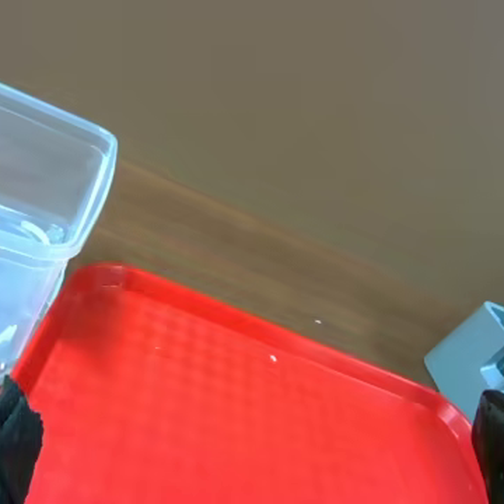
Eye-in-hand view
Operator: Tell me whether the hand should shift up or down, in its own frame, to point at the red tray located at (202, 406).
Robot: Down
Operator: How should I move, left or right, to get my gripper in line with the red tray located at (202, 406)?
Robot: Left
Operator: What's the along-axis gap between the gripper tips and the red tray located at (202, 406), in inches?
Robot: Around 7 in
